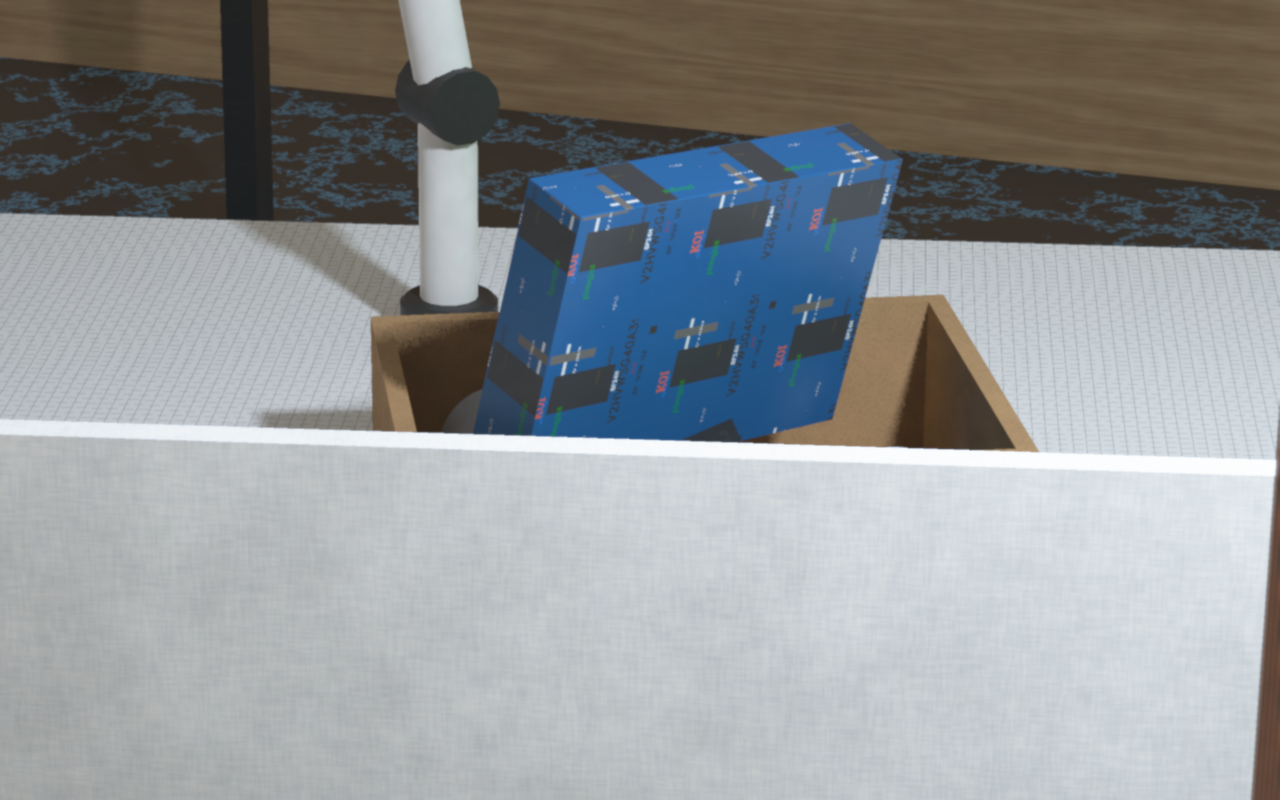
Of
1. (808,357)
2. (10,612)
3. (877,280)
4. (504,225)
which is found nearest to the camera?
(10,612)

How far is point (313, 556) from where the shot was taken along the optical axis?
6.728ft

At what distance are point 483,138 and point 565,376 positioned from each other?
324.8 cm

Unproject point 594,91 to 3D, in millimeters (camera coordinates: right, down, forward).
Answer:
(-66, -446, 5798)

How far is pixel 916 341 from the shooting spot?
2790mm

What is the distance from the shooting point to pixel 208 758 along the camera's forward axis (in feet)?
6.880

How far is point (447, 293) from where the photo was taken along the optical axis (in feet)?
9.872

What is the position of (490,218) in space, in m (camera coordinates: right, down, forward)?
(-0.201, -0.244, 5.391)

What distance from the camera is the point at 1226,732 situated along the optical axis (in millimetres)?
2053

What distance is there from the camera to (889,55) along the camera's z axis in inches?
222.06

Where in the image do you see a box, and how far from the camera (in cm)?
[689,290], 253.2 cm

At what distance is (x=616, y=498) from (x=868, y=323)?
778mm

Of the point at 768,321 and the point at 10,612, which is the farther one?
the point at 768,321

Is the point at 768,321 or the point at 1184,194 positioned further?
the point at 1184,194

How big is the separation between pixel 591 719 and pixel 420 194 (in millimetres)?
986

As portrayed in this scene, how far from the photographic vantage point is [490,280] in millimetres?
3169

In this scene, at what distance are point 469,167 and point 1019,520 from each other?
3.415 feet

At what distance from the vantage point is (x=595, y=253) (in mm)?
2456
